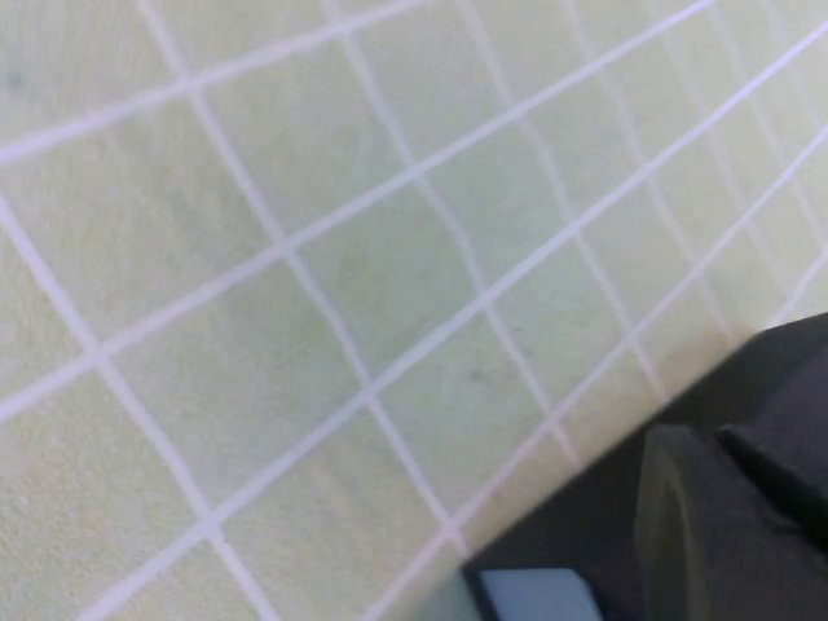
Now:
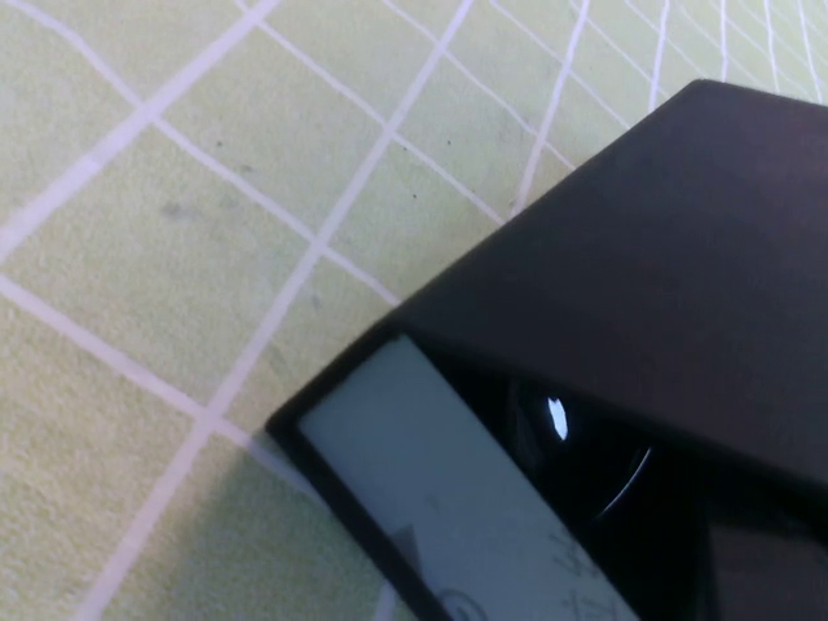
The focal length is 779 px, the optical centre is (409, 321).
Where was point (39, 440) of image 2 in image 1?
[368, 512]
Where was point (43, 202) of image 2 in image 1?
[410, 355]
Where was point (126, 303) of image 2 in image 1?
[432, 435]
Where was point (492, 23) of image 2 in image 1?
[741, 254]
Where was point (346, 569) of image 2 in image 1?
out of view
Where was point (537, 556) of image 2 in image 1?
out of view
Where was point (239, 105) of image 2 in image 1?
[538, 301]
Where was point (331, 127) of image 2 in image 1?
[590, 328]
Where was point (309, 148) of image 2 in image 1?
[571, 342]
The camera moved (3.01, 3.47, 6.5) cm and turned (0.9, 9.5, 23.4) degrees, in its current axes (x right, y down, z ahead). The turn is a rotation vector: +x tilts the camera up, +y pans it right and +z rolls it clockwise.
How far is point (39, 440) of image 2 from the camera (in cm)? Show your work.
Same point in image 1: (368, 512)
Lens distortion: small
With the camera's turn undone = (368, 512) rotated by (-0.9, -9.5, -23.4) degrees = (324, 554)
Shift in x = 324 - 39 = 285 px
Pixels from centre = 324 - 409 = -85 px
Depth = (focal length * move right - pixels from centre * move ahead) / shift = (779 * 3.01 - (-85) * 6.5) / 285 = (2344.79 - (-552.5)) / 285 = 2897.29 / 285 = 10.2 cm
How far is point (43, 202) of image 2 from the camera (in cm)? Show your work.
Same point in image 1: (410, 355)
Lens distortion: small
With the camera's turn undone = (410, 355) rotated by (-0.9, -9.5, -23.4) degrees = (299, 390)
Shift in x = 299 - 43 = 256 px
Pixels from centre = 299 - 409 = -110 px
Depth = (focal length * move right - pixels from centre * move ahead) / shift = (779 * 3.01 - (-110) * 6.5) / 256 = (2344.79 - (-715)) / 256 = 3059.79 / 256 = 12.0 cm
